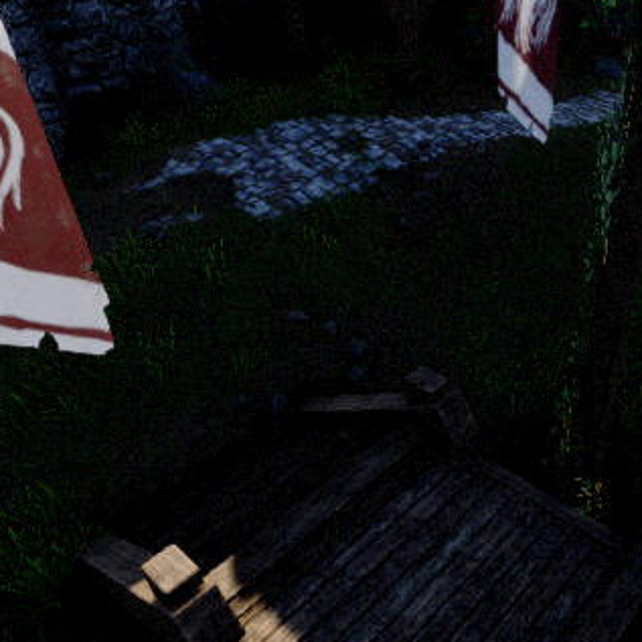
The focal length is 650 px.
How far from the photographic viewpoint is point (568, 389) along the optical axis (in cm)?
633

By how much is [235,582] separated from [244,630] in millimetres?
503

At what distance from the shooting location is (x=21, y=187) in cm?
282

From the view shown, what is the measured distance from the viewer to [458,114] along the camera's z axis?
1445cm

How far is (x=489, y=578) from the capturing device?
530 cm

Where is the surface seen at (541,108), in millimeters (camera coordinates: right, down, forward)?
(1759, -1657, 4945)

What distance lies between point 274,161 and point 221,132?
5.90 ft

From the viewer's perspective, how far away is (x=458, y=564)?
5.48 m

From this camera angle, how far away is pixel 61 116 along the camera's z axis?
15.4 metres

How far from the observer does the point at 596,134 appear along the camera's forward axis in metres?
14.7

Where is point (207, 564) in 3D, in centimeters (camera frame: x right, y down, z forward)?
(-96, 222, 606)

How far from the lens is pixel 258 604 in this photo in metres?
5.51

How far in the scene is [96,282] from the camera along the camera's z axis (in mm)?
3145

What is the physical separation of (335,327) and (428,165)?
173 inches

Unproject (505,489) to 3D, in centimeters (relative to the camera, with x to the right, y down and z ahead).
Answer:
(185, 167, 609)
